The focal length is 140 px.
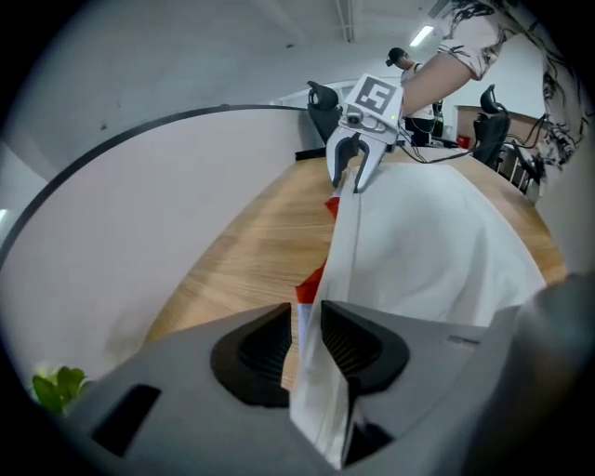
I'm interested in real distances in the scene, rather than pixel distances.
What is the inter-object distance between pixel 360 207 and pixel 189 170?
0.306 m

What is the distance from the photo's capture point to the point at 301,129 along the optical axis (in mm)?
648

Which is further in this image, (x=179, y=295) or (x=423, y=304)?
(x=179, y=295)

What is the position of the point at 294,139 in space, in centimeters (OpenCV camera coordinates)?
(-3.8, -44.2, 57.8)

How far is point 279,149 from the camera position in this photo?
1.554ft

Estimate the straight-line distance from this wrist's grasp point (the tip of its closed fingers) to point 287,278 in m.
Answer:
0.057

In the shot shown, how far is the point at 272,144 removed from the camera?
433 millimetres

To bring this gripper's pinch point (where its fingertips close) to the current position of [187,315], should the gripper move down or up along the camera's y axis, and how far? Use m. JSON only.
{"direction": "down", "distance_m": 0.057}

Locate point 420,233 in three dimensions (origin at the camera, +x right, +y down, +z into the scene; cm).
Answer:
(14.0, -0.2, 13.8)

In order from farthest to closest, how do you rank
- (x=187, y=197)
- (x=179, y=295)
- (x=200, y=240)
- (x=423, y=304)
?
1. (x=200, y=240)
2. (x=187, y=197)
3. (x=179, y=295)
4. (x=423, y=304)

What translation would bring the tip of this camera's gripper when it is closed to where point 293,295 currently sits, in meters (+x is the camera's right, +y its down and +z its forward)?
(-0.018, 0.011, 0.033)

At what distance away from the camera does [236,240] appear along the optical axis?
0.244 metres

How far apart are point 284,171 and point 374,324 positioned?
1.781ft

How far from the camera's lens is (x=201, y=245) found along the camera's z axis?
0.237 m

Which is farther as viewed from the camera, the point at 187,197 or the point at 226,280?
the point at 187,197

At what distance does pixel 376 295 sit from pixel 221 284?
0.191 metres

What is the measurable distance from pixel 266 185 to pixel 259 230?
0.227 metres

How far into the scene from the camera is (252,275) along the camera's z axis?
6.93 inches

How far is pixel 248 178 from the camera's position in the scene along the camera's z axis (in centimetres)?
34.6

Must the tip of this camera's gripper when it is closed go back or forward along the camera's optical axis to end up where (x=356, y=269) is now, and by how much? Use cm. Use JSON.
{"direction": "forward", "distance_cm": 2.6}

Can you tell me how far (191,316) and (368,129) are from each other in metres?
0.387

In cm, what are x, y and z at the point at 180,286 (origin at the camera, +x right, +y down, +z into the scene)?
(-20.6, 8.8, 18.7)

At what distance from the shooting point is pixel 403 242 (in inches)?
5.47

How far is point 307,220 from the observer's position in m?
0.237

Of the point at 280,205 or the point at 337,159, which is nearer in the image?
the point at 337,159

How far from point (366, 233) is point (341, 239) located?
33mm

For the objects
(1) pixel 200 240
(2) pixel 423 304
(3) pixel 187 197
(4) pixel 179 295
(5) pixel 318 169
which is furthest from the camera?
(5) pixel 318 169
